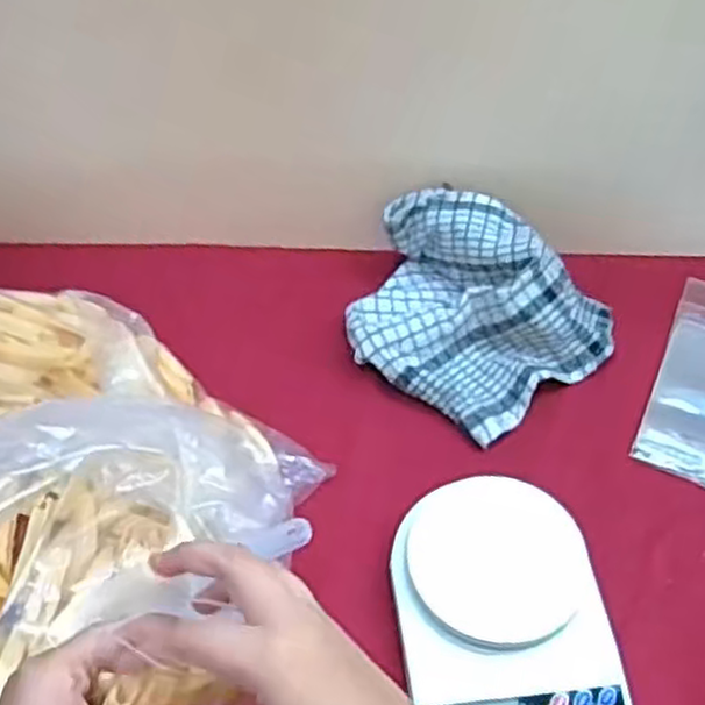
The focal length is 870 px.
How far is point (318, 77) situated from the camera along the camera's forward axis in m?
0.85

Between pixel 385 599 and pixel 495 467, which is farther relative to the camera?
pixel 495 467

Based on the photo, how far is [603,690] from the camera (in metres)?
0.50

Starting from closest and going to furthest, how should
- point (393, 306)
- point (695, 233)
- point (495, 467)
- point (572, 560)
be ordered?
1. point (572, 560)
2. point (495, 467)
3. point (393, 306)
4. point (695, 233)

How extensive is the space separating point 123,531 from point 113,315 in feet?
0.55

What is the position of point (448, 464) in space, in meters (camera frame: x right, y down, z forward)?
(0.069, 0.080, 0.613)

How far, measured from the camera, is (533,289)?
65.9 centimetres

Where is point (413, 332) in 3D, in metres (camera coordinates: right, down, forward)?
(0.047, -0.015, 0.660)

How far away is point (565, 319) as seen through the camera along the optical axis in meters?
0.67

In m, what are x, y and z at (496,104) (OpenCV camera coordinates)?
(0.141, -0.242, 0.854)

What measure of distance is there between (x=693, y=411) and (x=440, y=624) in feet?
0.92

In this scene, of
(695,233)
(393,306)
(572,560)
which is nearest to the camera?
(572,560)

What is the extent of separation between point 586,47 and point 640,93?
0.07m

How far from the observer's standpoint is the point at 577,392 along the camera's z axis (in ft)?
2.18

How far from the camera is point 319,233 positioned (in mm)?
890

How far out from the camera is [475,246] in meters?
0.68

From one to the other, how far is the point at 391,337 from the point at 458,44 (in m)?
0.35

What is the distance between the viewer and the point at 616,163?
2.759ft

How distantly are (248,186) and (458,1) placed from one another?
10.41 inches

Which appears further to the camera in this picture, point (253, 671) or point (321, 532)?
point (321, 532)

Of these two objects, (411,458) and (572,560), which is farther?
(411,458)

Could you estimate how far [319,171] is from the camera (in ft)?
2.88

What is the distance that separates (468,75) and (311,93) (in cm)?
15.3
